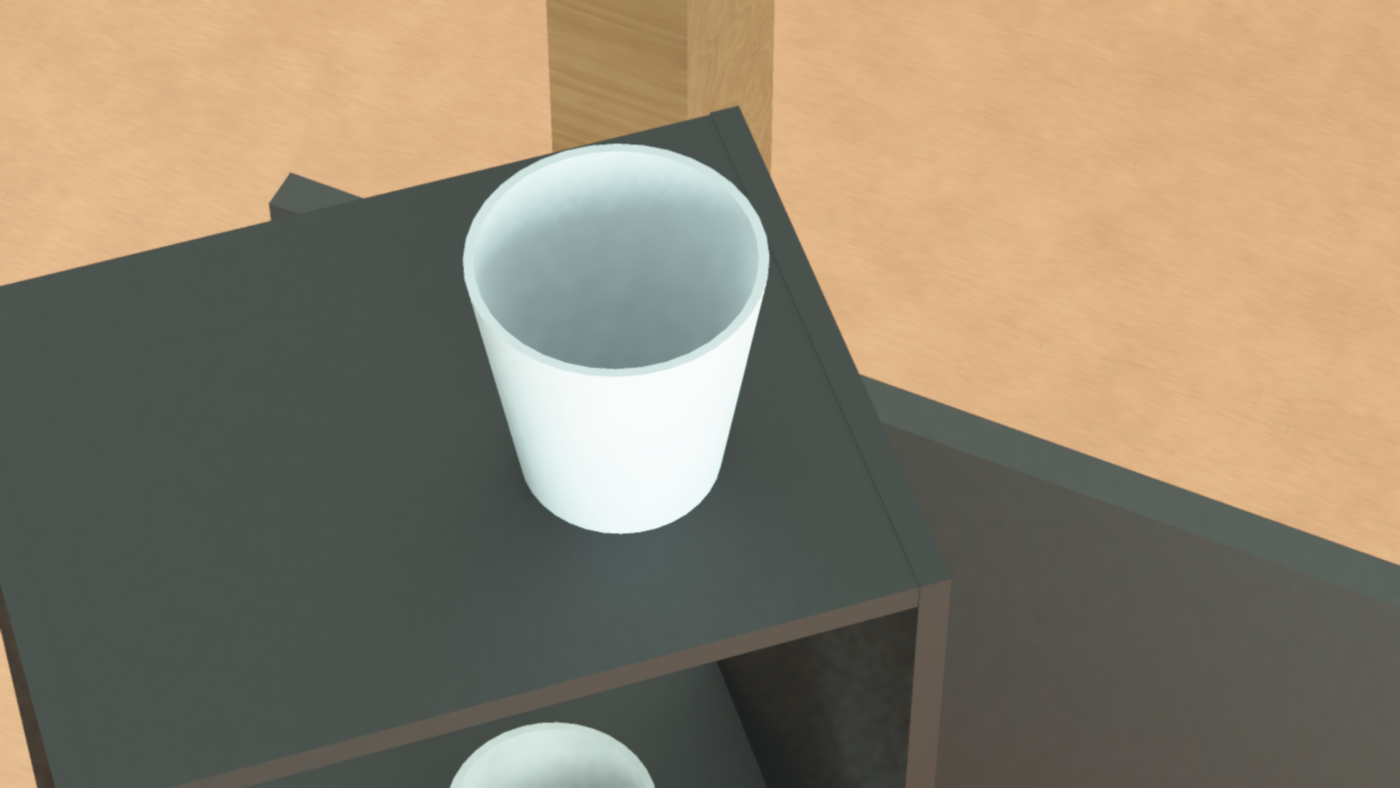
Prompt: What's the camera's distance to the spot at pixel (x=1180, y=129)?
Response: 10.5 feet

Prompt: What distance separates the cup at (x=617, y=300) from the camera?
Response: 4.2 feet

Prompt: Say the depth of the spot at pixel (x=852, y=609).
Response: 4.1 feet

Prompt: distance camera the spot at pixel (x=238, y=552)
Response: 4.1 feet

